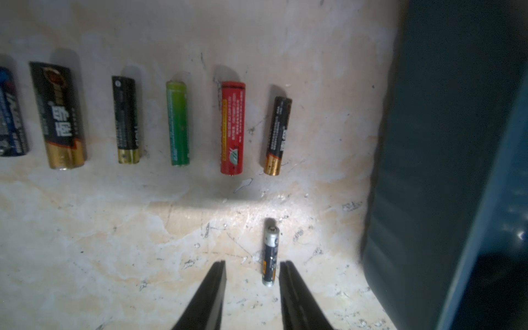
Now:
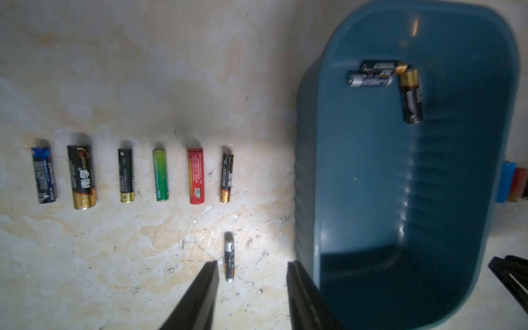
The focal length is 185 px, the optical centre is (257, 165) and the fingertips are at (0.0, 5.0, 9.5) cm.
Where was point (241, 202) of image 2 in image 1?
[293, 178]
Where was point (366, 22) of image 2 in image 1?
out of view
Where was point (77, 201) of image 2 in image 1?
[53, 157]
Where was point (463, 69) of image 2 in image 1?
out of view
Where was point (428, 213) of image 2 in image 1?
out of view
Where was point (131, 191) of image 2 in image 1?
[134, 148]
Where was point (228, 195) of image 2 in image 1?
[278, 165]
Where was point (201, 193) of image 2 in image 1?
[239, 158]
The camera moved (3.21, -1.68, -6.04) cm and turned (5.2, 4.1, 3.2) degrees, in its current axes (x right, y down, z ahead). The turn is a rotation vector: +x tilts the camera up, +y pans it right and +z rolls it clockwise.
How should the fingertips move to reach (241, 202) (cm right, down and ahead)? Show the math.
Match in image 1: (293, 178)
Lens distortion: small
Without the rotation = (293, 178) rotated by (-5.2, -4.1, -3.2) degrees = (281, 193)
Disparity in x = 281 - 241 = 40 px
Pixels from centre = 281 - 257 = 24 px
Depth = (focal length × move right - pixels from centre × move ahead) / disparity = (185 × 3.21 - 24 × (-6.04)) / 40 = (593.85 - (-144.96)) / 40 = 738.81 / 40 = 18.5 cm
Right of the camera ≈ -1.6 cm
Down from the camera ≈ 3.5 cm
Offset = (right, down, depth) - fingertips = (-1.6, 3.5, 18.5) - (0.0, 5.0, 9.5) = (-1.6, -1.5, 9.0) cm
Between the fingers? no
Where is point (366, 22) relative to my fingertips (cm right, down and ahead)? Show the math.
Match in image 1: out of view, so can't triangulate
Depth by eye ≈ 12.6 cm
Right of the camera ≈ 7.5 cm
Down from the camera ≈ -9.2 cm
Offset = (right, down, depth) - fingertips = (7.5, -9.2, 12.6) - (0.0, 5.0, 9.5) = (7.5, -14.2, 3.1) cm
Between the fingers? no
